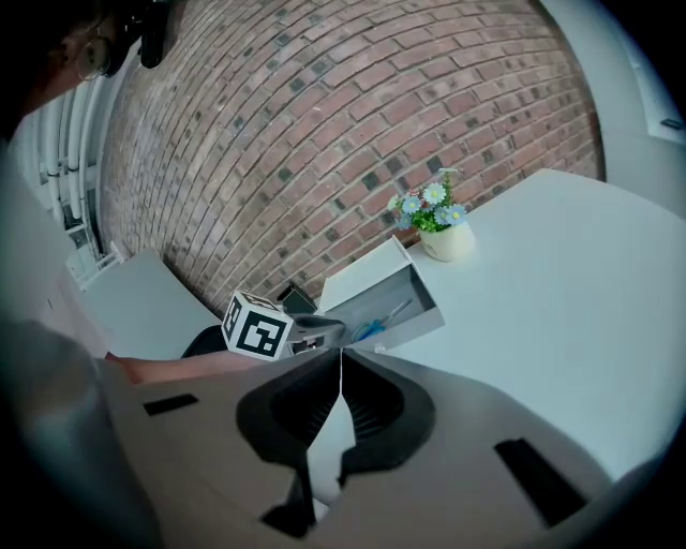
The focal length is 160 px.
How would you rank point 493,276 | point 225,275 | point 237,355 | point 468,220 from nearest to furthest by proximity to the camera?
point 237,355
point 493,276
point 468,220
point 225,275

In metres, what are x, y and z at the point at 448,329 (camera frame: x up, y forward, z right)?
(-0.096, 0.227, 0.168)

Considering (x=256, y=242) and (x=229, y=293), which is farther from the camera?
(x=229, y=293)

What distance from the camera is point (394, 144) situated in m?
0.36

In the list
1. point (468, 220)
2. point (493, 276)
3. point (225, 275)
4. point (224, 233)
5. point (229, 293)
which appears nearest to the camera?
point (493, 276)

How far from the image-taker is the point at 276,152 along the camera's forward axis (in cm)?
39.1

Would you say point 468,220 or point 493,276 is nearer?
point 493,276

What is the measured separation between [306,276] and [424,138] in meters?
0.59

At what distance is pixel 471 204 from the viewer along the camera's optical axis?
41.0 centimetres

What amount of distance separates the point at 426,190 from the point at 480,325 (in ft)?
0.78

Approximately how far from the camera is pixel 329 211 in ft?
1.56

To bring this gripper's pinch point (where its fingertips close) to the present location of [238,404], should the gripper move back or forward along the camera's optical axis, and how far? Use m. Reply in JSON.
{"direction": "back", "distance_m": 0.067}

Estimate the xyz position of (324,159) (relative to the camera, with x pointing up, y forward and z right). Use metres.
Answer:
(0.309, 0.397, -0.057)

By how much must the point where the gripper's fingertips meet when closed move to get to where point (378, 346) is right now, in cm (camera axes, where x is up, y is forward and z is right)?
(-8.0, 15.4, 6.6)

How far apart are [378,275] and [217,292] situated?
0.85 m

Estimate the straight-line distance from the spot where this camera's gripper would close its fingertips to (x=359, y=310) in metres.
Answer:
0.30

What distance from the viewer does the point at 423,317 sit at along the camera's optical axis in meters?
0.22

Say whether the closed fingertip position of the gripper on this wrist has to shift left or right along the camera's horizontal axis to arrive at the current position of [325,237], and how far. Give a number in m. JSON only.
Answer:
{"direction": "left", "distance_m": 0.056}

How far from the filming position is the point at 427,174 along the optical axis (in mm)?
389

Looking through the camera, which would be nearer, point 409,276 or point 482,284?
point 482,284

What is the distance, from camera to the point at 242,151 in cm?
38.7

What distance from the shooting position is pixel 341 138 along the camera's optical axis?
1.198 ft

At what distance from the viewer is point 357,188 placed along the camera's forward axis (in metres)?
0.43

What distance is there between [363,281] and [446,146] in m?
0.44

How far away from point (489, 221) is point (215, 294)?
3.829 ft

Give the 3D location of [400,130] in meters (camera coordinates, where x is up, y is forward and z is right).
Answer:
(0.372, 0.337, 0.148)

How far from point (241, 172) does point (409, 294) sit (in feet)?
1.99
